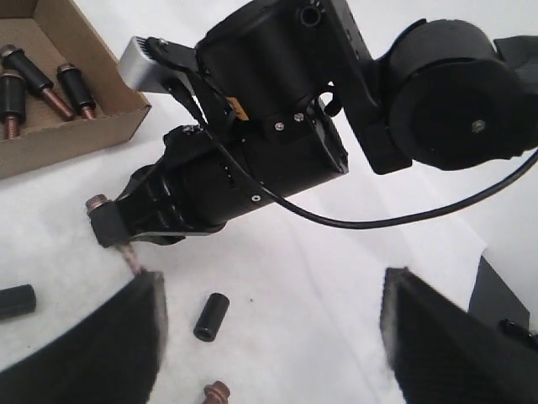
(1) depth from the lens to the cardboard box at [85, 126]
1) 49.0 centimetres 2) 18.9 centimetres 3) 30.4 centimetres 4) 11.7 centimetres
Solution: 3)
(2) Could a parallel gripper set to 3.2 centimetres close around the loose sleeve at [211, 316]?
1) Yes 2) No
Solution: 1)
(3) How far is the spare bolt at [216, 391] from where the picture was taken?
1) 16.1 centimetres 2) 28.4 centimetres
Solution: 2)
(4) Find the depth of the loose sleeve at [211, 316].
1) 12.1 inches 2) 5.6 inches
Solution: 1)
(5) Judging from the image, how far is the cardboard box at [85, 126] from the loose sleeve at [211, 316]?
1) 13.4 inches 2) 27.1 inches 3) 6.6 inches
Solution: 3)
